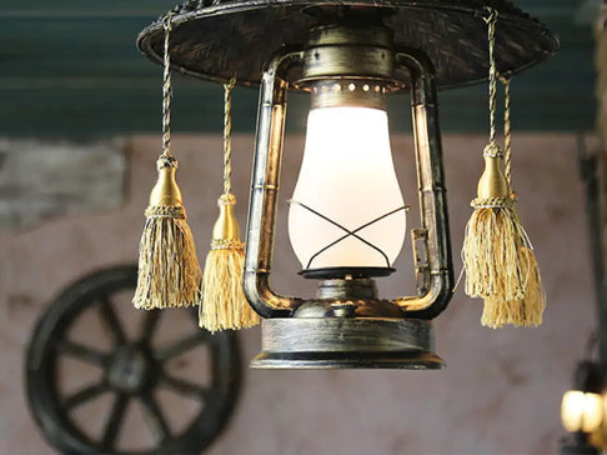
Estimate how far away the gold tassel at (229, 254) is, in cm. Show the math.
Opposite edges: (222, 194), (249, 327)
Physical size ≈ 11.5 cm
Apparent size = √((249 − 222)² + (327 − 194)²) = 136 px
Focal length ≈ 2460 px
Depth = focal length × physical size / apparent size = 2460 × 11.5 / 136 = 208.0 cm
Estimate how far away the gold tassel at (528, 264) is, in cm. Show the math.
Opposite edges: (509, 80), (485, 326)
Physical size ≈ 20.3 cm
Apparent size = √((509 − 485)² + (326 − 80)²) = 247 px
Depth = focal length × physical size / apparent size = 2460 × 20.3 / 247 = 202.2 cm
